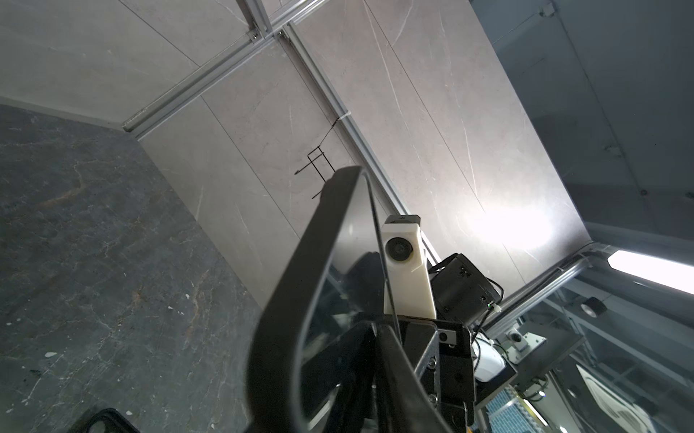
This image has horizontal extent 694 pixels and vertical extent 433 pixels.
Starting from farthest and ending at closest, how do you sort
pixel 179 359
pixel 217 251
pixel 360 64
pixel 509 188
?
pixel 509 188 > pixel 360 64 > pixel 217 251 > pixel 179 359

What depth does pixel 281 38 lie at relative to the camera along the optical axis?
2.159ft

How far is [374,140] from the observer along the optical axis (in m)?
0.70

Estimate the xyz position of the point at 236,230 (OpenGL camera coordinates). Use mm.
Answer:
(-320, -67, -706)

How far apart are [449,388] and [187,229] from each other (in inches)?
24.21

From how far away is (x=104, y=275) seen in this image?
354 mm

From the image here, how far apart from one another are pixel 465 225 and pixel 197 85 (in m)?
0.84

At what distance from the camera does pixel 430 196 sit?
0.73 meters

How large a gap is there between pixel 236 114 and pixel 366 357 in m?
0.72

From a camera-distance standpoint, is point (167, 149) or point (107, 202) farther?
point (167, 149)

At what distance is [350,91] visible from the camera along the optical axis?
0.69 metres

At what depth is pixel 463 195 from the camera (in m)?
0.74

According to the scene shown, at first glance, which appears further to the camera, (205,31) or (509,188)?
(509,188)

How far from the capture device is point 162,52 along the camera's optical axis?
513mm

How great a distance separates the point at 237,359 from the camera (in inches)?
19.25

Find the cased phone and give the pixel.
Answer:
(108,422)

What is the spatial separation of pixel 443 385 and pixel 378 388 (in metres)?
0.16

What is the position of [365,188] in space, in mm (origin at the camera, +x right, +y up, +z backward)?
(7, 6, -86)
